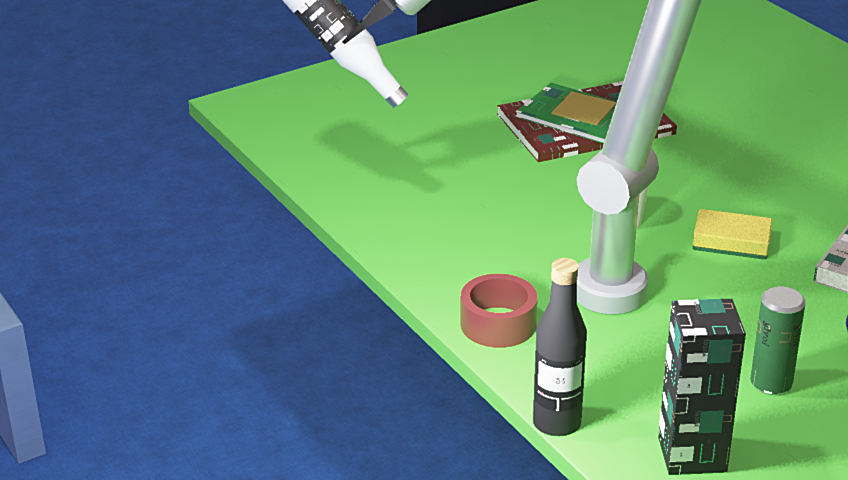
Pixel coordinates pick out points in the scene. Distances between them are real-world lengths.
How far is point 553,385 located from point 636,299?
0.29 m

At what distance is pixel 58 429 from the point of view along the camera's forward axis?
10.642 feet

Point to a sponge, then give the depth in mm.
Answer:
(732, 234), 2245 mm

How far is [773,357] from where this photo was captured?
1.96 meters

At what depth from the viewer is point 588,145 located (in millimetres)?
2484

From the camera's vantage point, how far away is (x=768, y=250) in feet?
7.42

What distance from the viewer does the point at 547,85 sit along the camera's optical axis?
8.596 ft

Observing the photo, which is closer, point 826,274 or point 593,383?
point 593,383

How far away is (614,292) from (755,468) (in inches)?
13.35

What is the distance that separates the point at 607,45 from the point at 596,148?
0.36 metres

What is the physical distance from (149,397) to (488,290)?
1.39 m

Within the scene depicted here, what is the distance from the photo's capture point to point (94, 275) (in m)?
3.70

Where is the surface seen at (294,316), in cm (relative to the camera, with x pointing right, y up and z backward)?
(-28.9, -17.0, -356.0)

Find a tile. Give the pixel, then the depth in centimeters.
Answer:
(584, 108), 254.9 centimeters

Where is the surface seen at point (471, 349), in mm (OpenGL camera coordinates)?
(62, -142, -2075)

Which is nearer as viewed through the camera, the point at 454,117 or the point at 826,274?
the point at 826,274

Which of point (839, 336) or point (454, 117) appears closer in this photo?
point (839, 336)

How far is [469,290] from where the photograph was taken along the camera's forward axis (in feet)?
6.90

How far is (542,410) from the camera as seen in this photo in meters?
1.92
